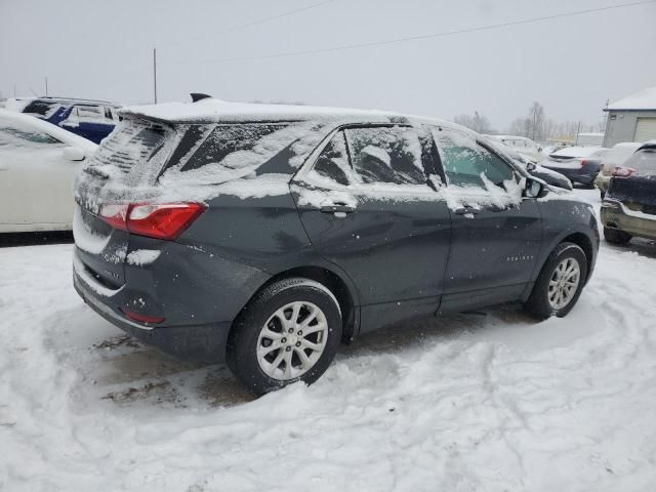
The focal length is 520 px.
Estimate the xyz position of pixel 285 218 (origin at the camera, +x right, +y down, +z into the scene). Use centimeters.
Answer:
(-23, -15, 288)

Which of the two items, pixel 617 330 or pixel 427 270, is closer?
pixel 427 270

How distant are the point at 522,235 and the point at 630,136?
36.2m

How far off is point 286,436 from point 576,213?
3.18m

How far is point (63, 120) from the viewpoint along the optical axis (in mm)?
10953

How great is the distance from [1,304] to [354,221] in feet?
9.81

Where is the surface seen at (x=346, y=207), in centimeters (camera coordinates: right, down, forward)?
(11, -23, 307)

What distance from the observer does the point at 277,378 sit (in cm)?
308

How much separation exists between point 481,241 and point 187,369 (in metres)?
2.22

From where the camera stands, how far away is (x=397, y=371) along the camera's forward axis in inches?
138

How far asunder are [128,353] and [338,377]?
1451mm

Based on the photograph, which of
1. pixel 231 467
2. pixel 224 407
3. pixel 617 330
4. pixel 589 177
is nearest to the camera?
pixel 231 467

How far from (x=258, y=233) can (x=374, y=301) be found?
961 millimetres

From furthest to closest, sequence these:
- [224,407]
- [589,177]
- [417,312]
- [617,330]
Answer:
[589,177], [617,330], [417,312], [224,407]

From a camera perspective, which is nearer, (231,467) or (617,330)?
(231,467)

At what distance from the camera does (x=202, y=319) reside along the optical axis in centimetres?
276

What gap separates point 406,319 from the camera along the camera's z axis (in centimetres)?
359

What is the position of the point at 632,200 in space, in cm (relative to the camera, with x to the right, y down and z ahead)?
(420, -63, 723)

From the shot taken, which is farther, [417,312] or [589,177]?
[589,177]

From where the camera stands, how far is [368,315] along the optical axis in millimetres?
3357

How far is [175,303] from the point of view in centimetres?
268

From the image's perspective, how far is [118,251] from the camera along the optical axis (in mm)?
2717

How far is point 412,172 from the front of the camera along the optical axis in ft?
11.5
